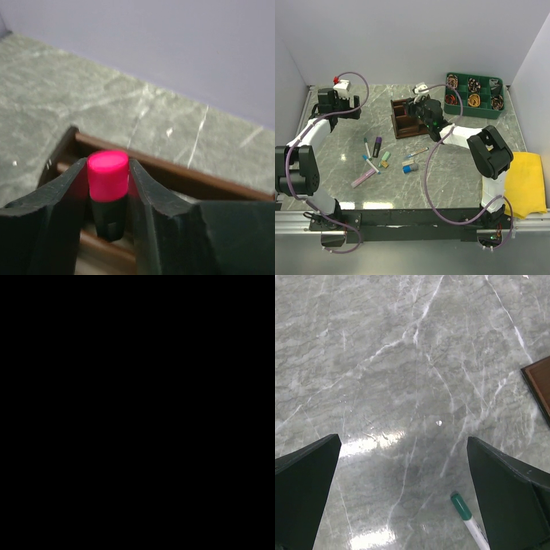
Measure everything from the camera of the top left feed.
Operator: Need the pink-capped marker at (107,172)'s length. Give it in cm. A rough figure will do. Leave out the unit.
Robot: 6
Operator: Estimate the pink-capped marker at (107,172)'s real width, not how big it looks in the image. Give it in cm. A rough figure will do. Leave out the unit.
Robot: 2
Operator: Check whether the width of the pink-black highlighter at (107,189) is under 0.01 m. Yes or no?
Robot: No
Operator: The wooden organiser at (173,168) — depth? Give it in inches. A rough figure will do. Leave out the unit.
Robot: 7
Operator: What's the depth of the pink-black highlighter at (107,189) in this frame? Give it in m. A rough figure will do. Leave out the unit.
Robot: 0.13
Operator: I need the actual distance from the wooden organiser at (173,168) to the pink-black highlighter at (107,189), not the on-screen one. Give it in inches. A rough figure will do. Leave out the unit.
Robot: 3
